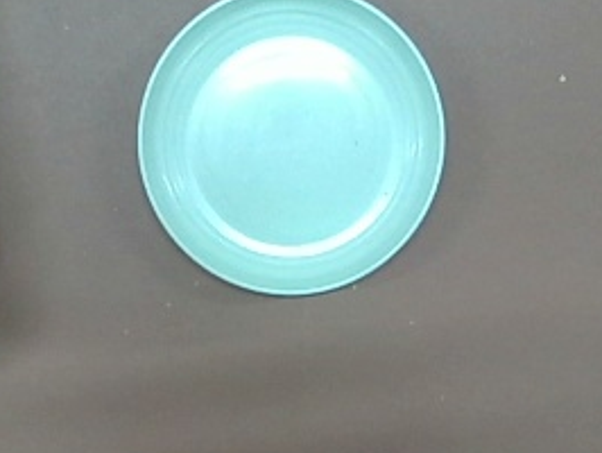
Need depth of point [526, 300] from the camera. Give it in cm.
62.0cm
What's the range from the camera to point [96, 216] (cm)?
59.7cm
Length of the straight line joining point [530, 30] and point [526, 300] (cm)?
18.2cm
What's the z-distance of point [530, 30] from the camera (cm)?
60.3cm
